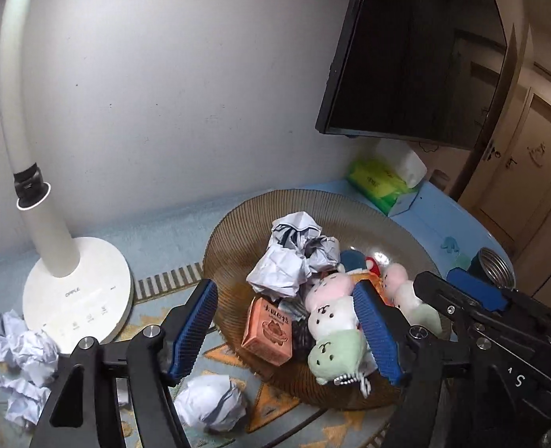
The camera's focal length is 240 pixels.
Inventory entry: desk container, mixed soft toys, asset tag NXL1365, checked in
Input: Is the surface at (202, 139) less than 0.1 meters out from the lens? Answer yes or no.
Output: no
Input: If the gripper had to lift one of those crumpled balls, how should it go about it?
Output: Close the fingers gently around its middle so it isn't squashed flat before lifting it.
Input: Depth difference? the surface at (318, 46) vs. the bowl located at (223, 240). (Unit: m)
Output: 0.044
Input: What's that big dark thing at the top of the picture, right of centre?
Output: It looks like a flat black screen, such as a monitor or TV.
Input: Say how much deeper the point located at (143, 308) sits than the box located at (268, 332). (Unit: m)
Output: 0.031
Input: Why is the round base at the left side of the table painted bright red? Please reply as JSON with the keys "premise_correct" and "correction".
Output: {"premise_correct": false, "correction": "The round base at the left side of the table is white, not bright red."}
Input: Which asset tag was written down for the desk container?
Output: Asset tag NXL1365
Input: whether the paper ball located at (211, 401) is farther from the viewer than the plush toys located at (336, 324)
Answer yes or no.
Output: no
